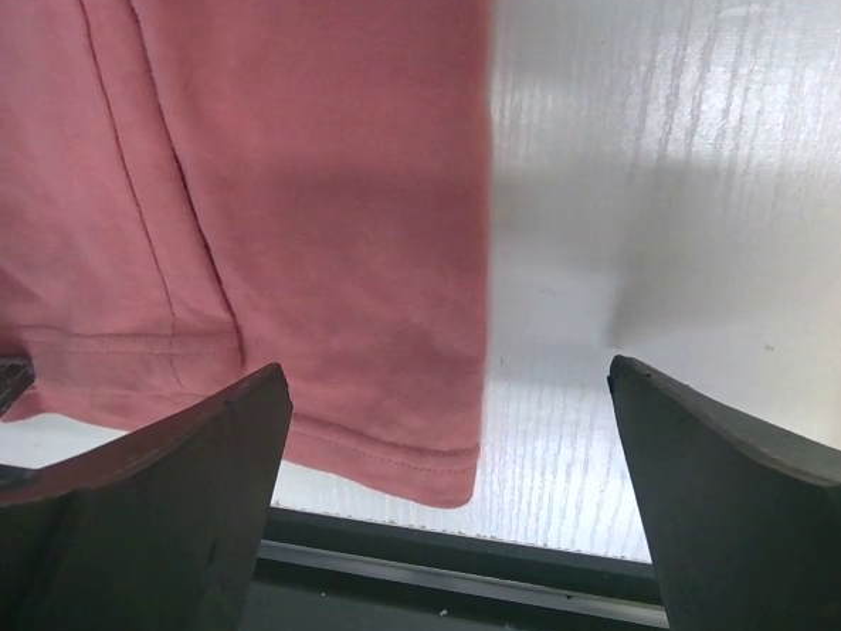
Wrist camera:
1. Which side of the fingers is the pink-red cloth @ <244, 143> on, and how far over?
left: 5.9 cm
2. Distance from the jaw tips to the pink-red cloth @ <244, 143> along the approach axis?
5.6 cm
